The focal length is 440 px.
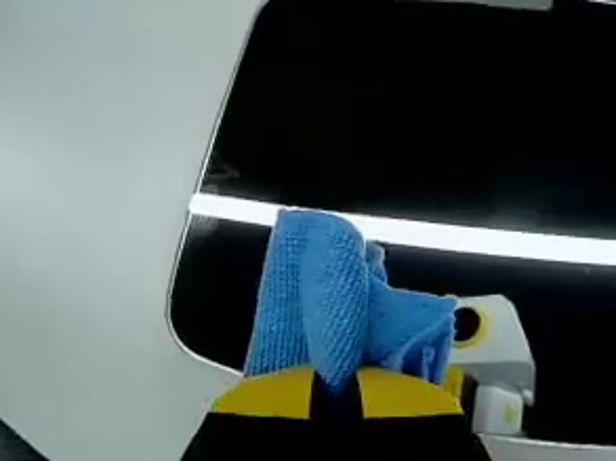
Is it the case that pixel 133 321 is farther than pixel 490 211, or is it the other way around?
pixel 133 321

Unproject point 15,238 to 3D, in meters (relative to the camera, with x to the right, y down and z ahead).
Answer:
(-0.153, 0.009, 0.196)

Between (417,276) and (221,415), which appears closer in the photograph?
(221,415)

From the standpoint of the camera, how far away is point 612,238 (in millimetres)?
112

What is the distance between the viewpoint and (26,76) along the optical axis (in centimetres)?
22.6

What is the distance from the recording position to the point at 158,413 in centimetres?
15.2

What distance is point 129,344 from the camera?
16.1 cm

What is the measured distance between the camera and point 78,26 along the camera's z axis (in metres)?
0.218

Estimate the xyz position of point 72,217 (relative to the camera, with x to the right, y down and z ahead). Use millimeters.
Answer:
(-109, -3, 184)

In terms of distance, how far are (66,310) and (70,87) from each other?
0.119 m

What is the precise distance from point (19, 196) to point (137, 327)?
0.362 ft

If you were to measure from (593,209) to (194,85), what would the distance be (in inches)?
6.29

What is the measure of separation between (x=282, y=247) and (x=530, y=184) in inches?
3.05

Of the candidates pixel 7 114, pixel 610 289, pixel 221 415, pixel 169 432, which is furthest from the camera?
pixel 7 114

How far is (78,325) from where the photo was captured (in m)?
0.171

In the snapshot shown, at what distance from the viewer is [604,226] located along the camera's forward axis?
0.114 meters

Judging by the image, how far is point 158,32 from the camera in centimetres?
19.2
